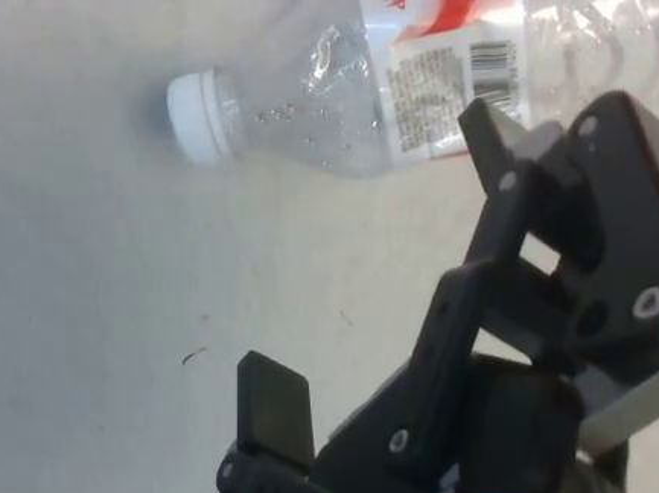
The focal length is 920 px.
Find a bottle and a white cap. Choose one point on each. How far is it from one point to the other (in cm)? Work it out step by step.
Bottle: pixel (356, 90), depth ≈ 30.4 cm
White cap: pixel (194, 105), depth ≈ 32.7 cm
Gap in the image plane ≈ 5.5 cm
Depth gap = 32.7 − 30.4 = 2.3 cm
Total distance = √(gap in the image plane² + depth gap²) = √(5.5² + 2.3²) = 6.0 cm
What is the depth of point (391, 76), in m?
0.301
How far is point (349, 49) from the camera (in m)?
0.299
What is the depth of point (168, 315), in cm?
44.1
